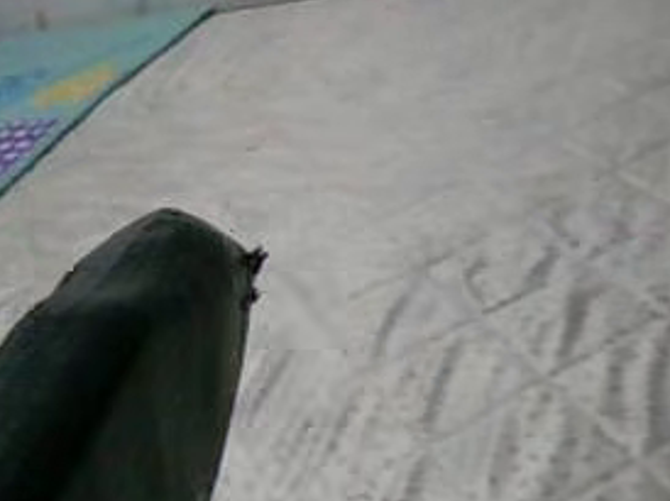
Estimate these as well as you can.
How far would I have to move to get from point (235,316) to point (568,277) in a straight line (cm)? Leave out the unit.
64.1
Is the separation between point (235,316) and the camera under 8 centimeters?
no
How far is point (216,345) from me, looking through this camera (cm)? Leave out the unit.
9.3
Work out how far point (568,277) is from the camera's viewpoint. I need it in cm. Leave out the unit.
71.4
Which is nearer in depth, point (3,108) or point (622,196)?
point (622,196)
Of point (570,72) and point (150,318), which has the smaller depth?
point (150,318)
